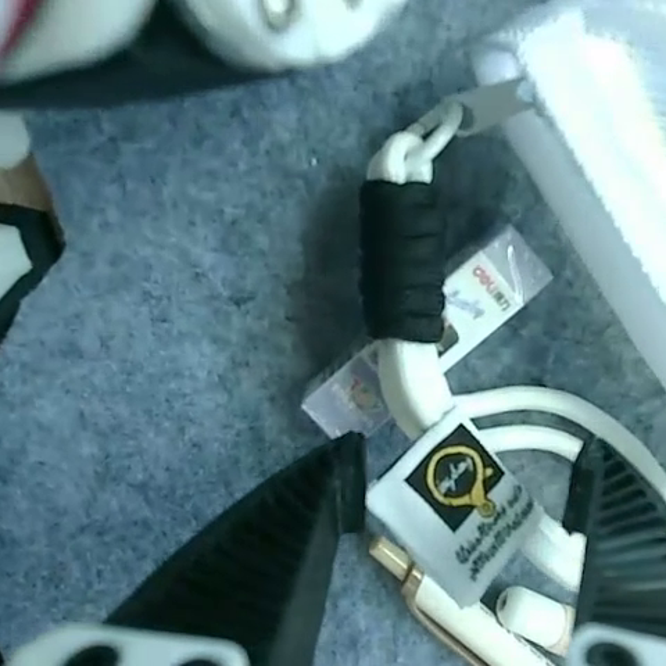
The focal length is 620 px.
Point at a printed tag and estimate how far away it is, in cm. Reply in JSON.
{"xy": [448, 500], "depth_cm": 11.8}
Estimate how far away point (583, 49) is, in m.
0.108
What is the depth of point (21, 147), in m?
0.108
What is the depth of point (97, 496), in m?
0.155
